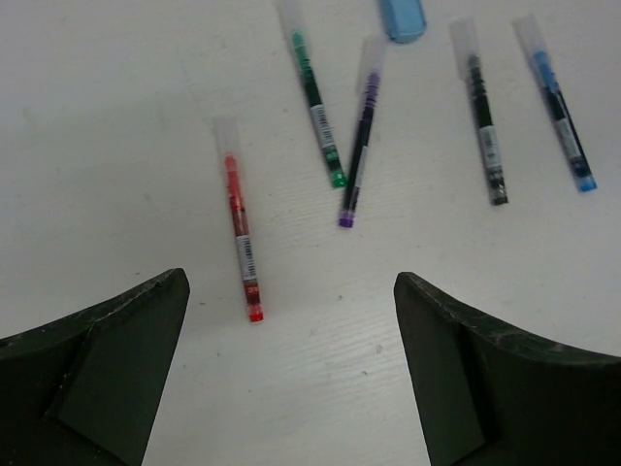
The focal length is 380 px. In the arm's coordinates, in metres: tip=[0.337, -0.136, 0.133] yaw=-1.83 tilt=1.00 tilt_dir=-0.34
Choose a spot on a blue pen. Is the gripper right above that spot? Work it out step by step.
Blue pen: at (527, 28)
Where the gripper would land: (277, 279)
Offset right in the image ≈ 0.191 m
Offset up in the image ≈ 0.192 m
Image right, in the arm's axes = (cos(yaw), sin(yaw)) = (cos(-1.83), sin(-1.83)) = (-0.256, -0.967)
Image up, in the arm's axes = (-sin(yaw), cos(yaw)) = (0.967, -0.256)
Move = offset right × image right + offset up × image up = 0.191 × (-0.256, -0.967) + 0.192 × (0.967, -0.256) = (0.137, -0.234) m
New position = tip + move = (0.337, -0.136) + (0.137, -0.234) = (0.474, -0.370) m
Distance to move = √(0.137² + (-0.234)²) = 0.271 m
Lined up (within 0.02 m)? 0.271 ≥ 0.02, so no
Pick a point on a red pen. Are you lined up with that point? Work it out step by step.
Red pen: at (227, 138)
Where the gripper would land: (277, 279)
Offset right in the image ≈ -0.036 m
Offset up in the image ≈ 0.096 m
Image right, in the arm's axes = (cos(yaw), sin(yaw)) = (cos(-1.83), sin(-1.83)) = (-0.256, -0.967)
Image up, in the arm's axes = (-sin(yaw), cos(yaw)) = (0.967, -0.256)
Move = offset right × image right + offset up × image up = -0.036 × (-0.256, -0.967) + 0.096 × (0.967, -0.256) = (0.102, 0.010) m
New position = tip + move = (0.337, -0.136) + (0.102, 0.010) = (0.439, -0.126) m
Distance to move = √(0.102² + 0.010²) = 0.102 m
Lined up (within 0.02 m)? 0.102 ≥ 0.02, so no
